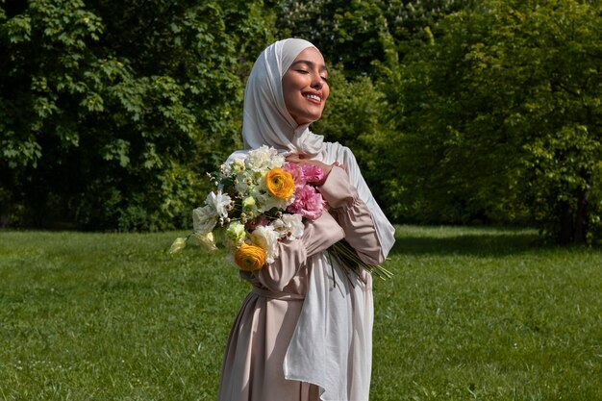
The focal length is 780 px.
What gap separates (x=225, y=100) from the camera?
580 inches

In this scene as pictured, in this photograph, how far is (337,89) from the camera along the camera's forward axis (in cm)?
3117

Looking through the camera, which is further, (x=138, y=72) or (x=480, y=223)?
(x=480, y=223)

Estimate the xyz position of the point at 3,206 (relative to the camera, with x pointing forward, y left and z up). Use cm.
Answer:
(3061, 1162, -23)

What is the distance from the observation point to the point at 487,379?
19.2 ft

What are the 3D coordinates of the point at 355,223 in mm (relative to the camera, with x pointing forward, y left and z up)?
(3088, -214, -91)

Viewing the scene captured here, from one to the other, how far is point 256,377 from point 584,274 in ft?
29.9

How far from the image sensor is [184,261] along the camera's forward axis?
1343 cm

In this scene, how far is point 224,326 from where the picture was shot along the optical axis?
7.77 metres

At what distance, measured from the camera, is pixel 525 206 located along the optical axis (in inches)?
651

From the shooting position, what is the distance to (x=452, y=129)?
618 inches

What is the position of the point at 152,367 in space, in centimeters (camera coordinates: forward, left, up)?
(621, 118, -133)

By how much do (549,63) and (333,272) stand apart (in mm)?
12564

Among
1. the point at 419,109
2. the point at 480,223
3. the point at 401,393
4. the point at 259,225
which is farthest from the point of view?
the point at 480,223

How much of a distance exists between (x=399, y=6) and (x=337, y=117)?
8935mm

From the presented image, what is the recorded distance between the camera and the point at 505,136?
1517cm

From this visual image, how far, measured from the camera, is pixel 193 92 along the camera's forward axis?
13.8m

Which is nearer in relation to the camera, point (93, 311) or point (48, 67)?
point (93, 311)

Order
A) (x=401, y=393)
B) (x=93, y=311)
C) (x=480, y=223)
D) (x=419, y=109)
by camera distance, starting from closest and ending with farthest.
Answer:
(x=401, y=393)
(x=93, y=311)
(x=419, y=109)
(x=480, y=223)

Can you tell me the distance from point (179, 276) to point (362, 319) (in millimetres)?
8394

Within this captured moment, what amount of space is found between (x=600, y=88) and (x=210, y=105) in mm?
7186

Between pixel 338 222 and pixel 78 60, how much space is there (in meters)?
10.4

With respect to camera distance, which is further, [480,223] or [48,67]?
[480,223]
